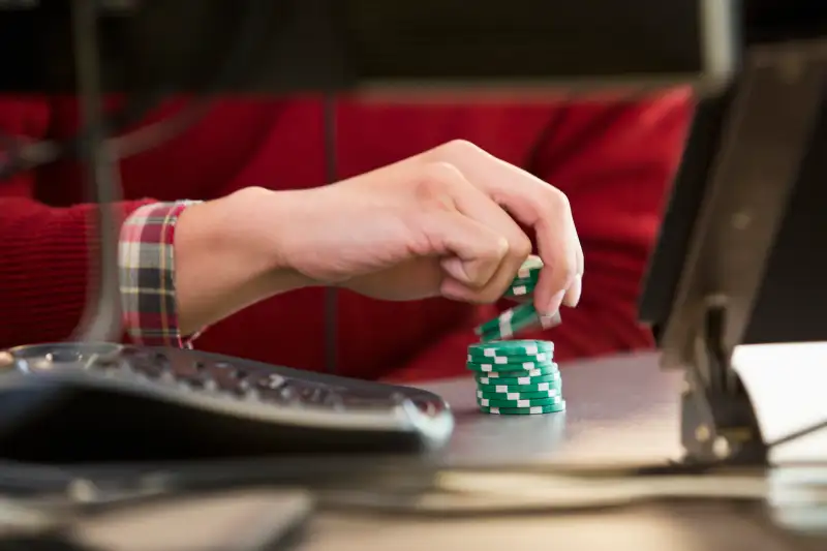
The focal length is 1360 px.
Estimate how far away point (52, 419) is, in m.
0.521
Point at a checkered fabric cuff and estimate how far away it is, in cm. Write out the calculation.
Position in the image: (151, 274)
Opposite edges: (150, 205), (151, 344)
Apparent span = sqrt((151 - 150)^2 + (344 - 205)^2) = 139 px
Actual span ≈ 7.1 cm
Distance = focal length * actual span / apparent span = 1360 * 7.1 / 139 = 69.5 cm
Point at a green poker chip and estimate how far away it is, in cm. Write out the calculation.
Position in the image: (525, 409)
Opposite edges: (482, 411), (564, 408)
Apparent span = sqrt((564 - 482)^2 + (411 - 408)^2) = 82 px
Actual span ≈ 3.9 cm
Distance = focal length * actual span / apparent span = 1360 * 3.9 / 82 = 64.7 cm
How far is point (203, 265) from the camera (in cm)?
67.9
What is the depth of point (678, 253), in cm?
53.6
